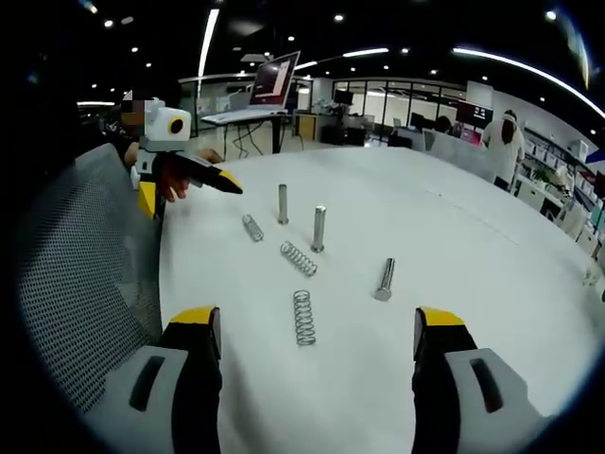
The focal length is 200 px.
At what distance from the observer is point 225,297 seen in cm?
17.9

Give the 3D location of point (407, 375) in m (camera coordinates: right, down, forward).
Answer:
(0.079, 0.122, 0.112)

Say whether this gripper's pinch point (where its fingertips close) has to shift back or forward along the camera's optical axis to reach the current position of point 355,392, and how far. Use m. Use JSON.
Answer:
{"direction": "back", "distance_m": 0.020}

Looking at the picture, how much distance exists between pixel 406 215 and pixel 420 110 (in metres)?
5.352

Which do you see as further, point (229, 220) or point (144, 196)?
point (229, 220)

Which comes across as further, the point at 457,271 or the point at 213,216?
the point at 213,216

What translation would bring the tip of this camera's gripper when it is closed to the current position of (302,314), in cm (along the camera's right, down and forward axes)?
(-1.0, 2.0, 4.4)

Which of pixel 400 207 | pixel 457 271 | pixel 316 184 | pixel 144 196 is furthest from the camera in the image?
pixel 316 184

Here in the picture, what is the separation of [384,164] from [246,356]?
2.270 ft

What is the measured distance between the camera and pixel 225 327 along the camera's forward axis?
150 mm

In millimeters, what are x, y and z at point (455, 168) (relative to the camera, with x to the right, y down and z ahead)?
(756, -287, 809)

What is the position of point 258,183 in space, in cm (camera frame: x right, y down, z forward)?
(-11.5, -9.1, 43.6)

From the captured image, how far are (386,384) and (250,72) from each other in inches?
254.59

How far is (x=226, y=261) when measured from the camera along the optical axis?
0.223 metres

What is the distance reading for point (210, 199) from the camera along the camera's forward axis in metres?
0.366

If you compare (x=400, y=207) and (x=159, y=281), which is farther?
(x=400, y=207)

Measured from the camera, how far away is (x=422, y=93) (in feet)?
12.307

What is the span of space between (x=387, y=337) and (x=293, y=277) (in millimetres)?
114

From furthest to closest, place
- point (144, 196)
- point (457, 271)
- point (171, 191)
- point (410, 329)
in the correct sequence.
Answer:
point (171, 191), point (457, 271), point (144, 196), point (410, 329)

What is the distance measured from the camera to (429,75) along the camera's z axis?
331.1 cm

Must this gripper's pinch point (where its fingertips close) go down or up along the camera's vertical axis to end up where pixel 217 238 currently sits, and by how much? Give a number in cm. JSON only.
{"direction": "up", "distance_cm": 4.1}

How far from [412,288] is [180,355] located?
219mm

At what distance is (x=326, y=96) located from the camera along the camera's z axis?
16.538 feet

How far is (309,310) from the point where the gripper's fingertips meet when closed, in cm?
5.1

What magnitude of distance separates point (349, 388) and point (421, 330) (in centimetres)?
7.6

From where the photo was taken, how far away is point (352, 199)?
38.6 centimetres

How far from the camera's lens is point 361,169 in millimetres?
570
